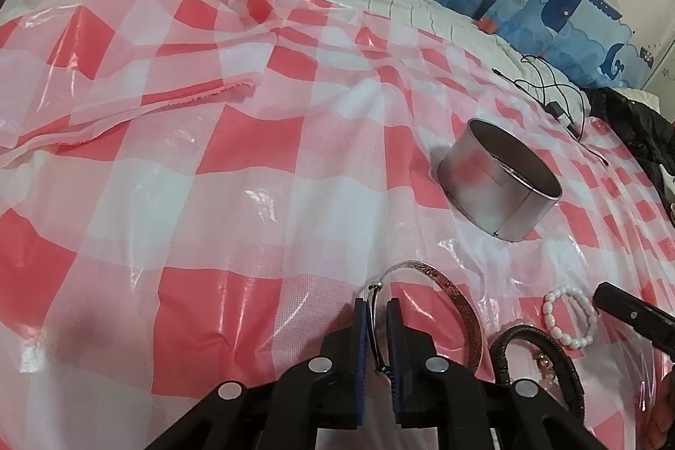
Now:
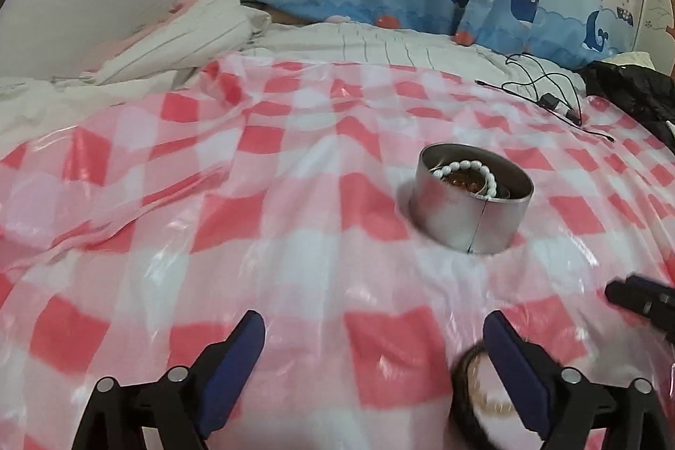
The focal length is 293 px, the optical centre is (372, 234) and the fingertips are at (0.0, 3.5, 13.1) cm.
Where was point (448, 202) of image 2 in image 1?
[492, 182]
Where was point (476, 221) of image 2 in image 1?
[512, 207]
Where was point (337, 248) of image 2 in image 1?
[386, 203]
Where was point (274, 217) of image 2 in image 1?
[312, 153]
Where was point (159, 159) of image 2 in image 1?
[169, 57]
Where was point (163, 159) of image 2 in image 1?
[173, 58]
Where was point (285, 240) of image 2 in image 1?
[327, 183]
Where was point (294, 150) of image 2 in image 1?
[331, 84]
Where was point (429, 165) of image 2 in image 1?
[479, 139]
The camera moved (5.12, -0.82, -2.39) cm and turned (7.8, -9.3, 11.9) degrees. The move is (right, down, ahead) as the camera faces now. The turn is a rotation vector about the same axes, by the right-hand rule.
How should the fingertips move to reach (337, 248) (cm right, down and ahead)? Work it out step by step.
In image 1: (386, 203)
Lens distortion: small
Corrected for the turn = (386, 203) rotated by (-7.8, 9.3, -11.9) degrees = (431, 235)
Parallax in x = 431 - 337 = 94 px
Pixels from centre = 431 - 372 = 59 px
Depth = (focal length * move right - pixels from centre * move ahead) / parallax = (293 * 5.12 - 59 * (-2.39)) / 94 = (1500.16 - (-141.01)) / 94 = 1641.17 / 94 = 17.5 cm
Right of the camera = (x - centre x) * depth / focal length = (337 - 372) * 17.5 / 293 = -2.1 cm
Down from the camera = (y - centre y) * depth / focal length = (248 - 234) * 17.5 / 293 = 0.8 cm
From the fingertips = (right, down, depth) - fingertips = (-2.1, 0.8, 17.5) - (0.0, 3.5, 13.1) = (-2.1, -2.7, 4.4) cm
If I closed now, would that point be between the fingertips? no
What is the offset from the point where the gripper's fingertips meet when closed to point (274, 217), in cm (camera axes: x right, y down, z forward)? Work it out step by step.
In image 1: (312, 153)
Lens distortion: small
Corrected for the turn = (312, 153) rotated by (-7.8, 9.3, -11.9) degrees = (350, 204)
Parallax in x = 350 - 274 = 76 px
Pixels from centre = 350 - 372 = -22 px
Depth = (focal length * move right - pixels from centre * move ahead) / parallax = (293 * 5.12 - (-22) * (-2.39)) / 76 = (1500.16 - 52.58) / 76 = 1447.58 / 76 = 19.0 cm
Right of the camera ~ -6.6 cm
Down from the camera ~ -1.2 cm
From the fingertips = (right, down, depth) - fingertips = (-6.6, -1.2, 19.0) - (0.0, 3.5, 13.1) = (-6.6, -4.7, 5.9) cm
If I closed now, would that point be between the fingertips? no
